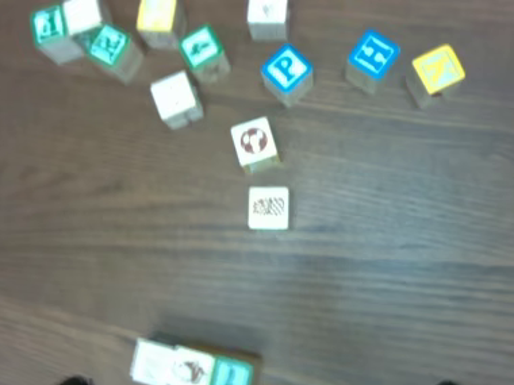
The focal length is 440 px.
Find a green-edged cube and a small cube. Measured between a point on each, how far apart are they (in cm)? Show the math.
Green-edged cube: at (202, 49), depth ≈ 34.7 cm
Small cube: at (374, 56), depth ≈ 32.9 cm
Gap across the image ≈ 13.3 cm
Depth gap = 34.7 - 32.9 = 1.8 cm
Distance = √(gap across the image² + depth gap²) = √(13.3² + 1.8²) = 13.4 cm
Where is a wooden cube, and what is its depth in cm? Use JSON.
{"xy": [436, 74], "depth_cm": 32.3}
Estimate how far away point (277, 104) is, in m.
0.368
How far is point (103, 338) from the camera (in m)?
0.370
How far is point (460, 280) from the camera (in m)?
0.338
